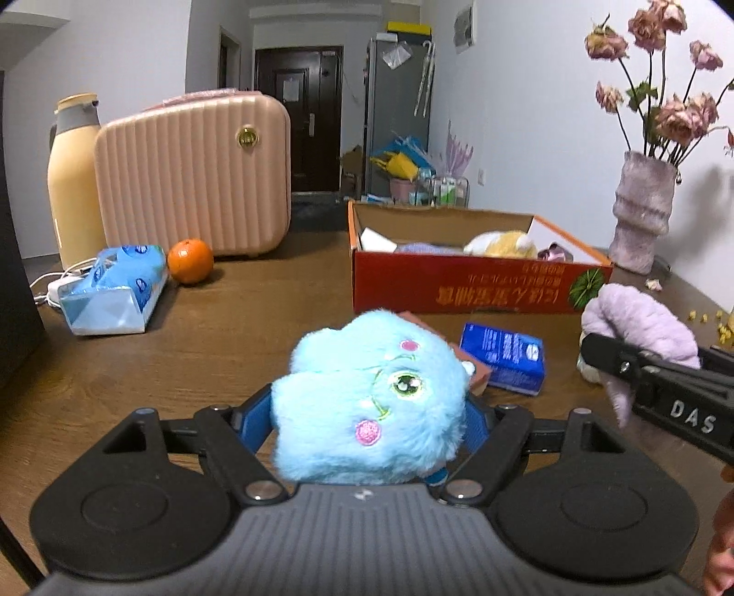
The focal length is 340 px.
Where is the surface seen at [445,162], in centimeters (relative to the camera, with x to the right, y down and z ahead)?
(59.8, -107.3, 236.4)

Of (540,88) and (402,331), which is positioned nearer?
(402,331)

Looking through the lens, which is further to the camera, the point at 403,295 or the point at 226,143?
the point at 226,143

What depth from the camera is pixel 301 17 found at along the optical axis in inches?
128.26

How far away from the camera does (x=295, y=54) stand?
3.62 metres

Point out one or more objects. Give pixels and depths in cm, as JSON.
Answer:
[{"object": "blue plush", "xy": [371, 404], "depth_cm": 11.5}]

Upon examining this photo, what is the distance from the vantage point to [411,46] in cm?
232.8

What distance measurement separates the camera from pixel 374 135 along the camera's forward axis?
2.72 metres

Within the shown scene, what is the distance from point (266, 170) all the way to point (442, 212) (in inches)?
11.14

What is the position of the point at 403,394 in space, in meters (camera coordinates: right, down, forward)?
(0.013, 0.031, 0.118)

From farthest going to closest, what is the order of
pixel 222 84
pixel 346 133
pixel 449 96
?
pixel 346 133, pixel 222 84, pixel 449 96

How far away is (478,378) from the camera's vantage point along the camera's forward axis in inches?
9.00

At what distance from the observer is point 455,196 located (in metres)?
1.90

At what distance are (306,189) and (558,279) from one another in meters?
4.70

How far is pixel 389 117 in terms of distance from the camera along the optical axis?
2.65 meters

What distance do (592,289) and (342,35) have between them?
4820 mm

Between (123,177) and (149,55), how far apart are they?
8.444ft

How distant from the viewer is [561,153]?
1051 mm
